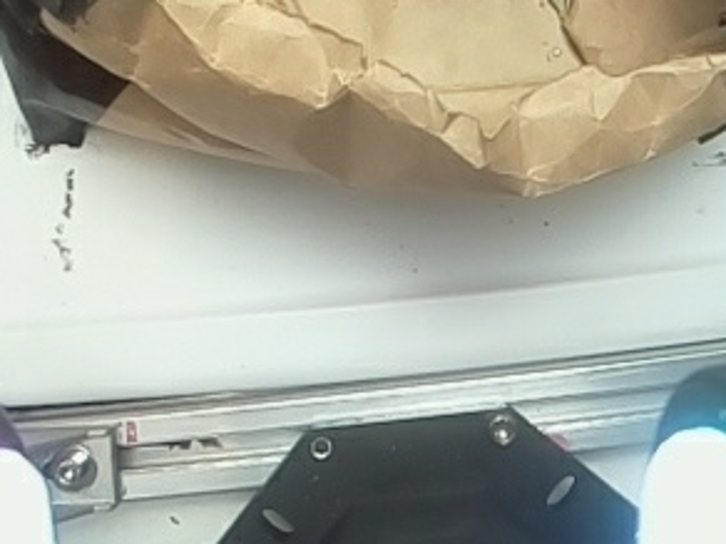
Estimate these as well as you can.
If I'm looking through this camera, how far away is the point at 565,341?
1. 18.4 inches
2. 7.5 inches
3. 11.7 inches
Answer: 3. 11.7 inches
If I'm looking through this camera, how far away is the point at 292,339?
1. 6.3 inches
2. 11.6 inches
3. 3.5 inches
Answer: 2. 11.6 inches
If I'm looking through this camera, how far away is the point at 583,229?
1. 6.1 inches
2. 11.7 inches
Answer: 2. 11.7 inches
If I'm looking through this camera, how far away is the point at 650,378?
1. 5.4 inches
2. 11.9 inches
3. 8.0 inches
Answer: 2. 11.9 inches
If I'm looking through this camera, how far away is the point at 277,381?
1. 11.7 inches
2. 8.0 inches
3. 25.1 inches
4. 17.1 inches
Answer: 1. 11.7 inches
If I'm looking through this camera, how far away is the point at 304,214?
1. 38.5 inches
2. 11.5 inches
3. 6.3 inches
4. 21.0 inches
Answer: 2. 11.5 inches
